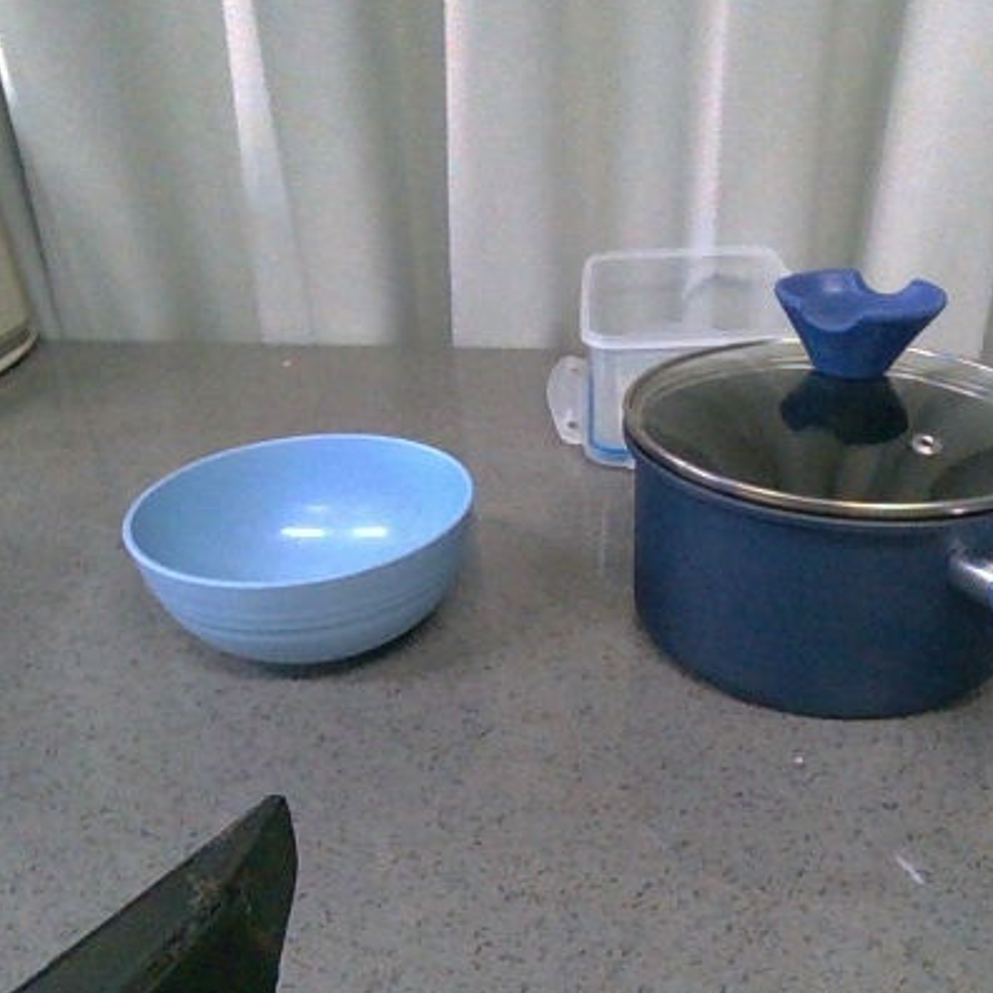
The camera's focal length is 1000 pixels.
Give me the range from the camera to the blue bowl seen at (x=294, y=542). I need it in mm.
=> The blue bowl seen at (x=294, y=542) sits about 449 mm away.
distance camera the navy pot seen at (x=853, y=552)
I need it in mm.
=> Around 323 mm.
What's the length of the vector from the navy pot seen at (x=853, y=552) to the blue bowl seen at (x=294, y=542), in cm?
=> 25.4 cm
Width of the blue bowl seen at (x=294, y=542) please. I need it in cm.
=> Maybe 12.3 cm.
